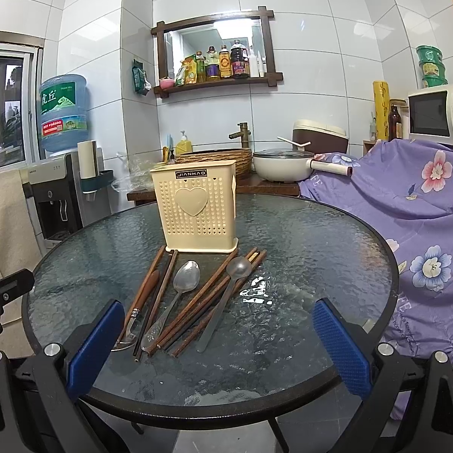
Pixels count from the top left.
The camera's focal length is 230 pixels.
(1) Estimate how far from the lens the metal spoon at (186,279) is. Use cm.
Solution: It's 32.0 centimetres away.
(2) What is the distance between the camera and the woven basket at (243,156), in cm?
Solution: Roughly 102.1 centimetres from the viewpoint.
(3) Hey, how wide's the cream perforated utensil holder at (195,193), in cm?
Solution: Around 13.4 centimetres across.
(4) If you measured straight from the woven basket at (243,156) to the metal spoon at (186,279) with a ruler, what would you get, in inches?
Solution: Approximately 32.7 inches.
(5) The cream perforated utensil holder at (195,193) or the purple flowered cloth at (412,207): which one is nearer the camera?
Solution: It's the cream perforated utensil holder.
